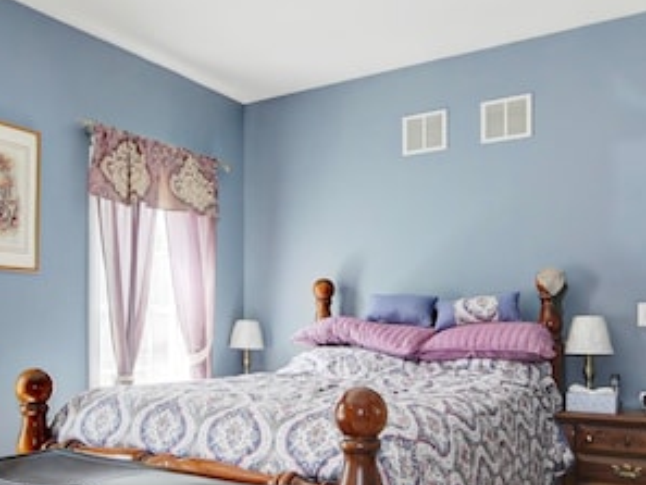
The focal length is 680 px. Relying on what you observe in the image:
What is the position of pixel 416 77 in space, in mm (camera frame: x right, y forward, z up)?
(597, 4624, 1062)

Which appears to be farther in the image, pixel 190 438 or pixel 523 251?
pixel 523 251

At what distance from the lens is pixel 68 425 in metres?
2.57

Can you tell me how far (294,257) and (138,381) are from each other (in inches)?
58.0

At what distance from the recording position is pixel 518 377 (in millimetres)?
3384

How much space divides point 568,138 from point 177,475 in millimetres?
3073

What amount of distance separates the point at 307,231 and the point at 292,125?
0.81 meters

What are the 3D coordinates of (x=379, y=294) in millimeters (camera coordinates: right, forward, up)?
(363, 4474, -355)

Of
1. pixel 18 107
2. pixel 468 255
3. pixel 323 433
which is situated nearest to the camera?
pixel 323 433

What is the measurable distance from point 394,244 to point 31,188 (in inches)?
90.0

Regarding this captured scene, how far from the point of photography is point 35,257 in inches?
140

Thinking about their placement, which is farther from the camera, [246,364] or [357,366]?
[246,364]

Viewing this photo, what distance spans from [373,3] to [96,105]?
5.52 feet

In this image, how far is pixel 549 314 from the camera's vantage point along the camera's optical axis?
3.82m

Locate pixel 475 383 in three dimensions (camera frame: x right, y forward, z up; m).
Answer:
(0.70, 3.14, -0.66)

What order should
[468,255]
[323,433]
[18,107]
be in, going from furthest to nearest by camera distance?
1. [468,255]
2. [18,107]
3. [323,433]

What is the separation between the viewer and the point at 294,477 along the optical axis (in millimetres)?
1940

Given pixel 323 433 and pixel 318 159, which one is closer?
pixel 323 433

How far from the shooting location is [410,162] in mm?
4588

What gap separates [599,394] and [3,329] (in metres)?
3.08

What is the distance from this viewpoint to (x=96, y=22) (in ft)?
12.9

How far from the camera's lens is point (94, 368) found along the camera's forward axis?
3.85 meters

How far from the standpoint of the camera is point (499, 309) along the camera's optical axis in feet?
12.8
